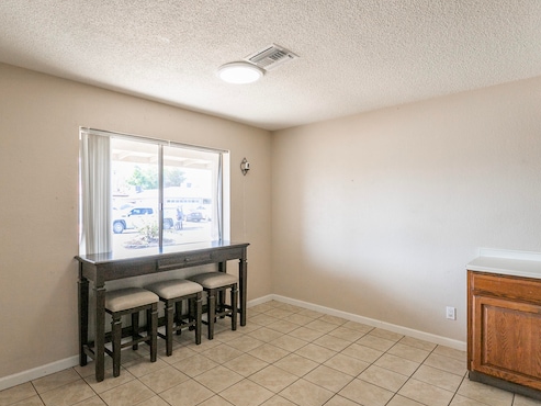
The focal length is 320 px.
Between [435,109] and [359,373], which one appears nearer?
[359,373]

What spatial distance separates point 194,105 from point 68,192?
61.7 inches

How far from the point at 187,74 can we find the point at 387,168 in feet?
7.76

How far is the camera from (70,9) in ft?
5.42

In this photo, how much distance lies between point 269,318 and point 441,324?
179cm

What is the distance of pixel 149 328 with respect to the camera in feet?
9.11

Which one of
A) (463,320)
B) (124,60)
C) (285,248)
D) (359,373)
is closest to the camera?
(124,60)

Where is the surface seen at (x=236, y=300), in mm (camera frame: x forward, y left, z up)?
(3535, 385, -1060)

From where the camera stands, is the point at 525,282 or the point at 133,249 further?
the point at 133,249

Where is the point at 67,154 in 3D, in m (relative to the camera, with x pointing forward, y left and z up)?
(2.60, 1.73, 0.42)

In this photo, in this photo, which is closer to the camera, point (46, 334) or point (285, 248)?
point (46, 334)

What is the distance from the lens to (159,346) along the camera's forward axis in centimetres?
307

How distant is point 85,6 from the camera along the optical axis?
163cm

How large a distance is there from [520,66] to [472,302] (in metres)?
1.86

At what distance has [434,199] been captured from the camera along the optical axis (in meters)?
3.43

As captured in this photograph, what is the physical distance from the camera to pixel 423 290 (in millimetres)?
3480

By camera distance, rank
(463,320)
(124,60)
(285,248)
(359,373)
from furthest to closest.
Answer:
(285,248) → (463,320) → (359,373) → (124,60)

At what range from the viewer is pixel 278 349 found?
3.12m

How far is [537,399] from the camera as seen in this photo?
8.13ft

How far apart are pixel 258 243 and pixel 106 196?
2.21 metres

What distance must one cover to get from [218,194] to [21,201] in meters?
2.17

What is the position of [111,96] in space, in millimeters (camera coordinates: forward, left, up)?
(2898, 1501, 1006)

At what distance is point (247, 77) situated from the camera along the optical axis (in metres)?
2.59
